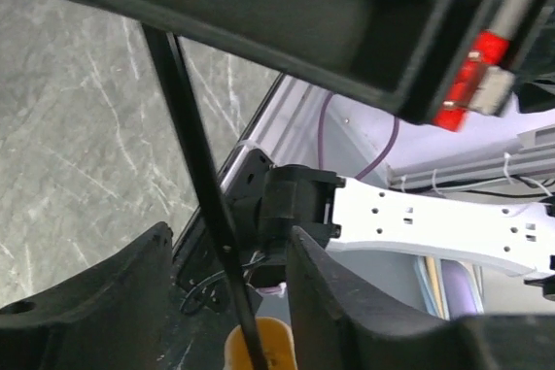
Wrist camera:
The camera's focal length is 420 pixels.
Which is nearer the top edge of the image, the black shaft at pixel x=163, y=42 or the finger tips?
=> The black shaft at pixel x=163, y=42.
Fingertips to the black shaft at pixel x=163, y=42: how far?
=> 80 millimetres.
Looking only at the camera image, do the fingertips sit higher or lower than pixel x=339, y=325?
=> Higher.
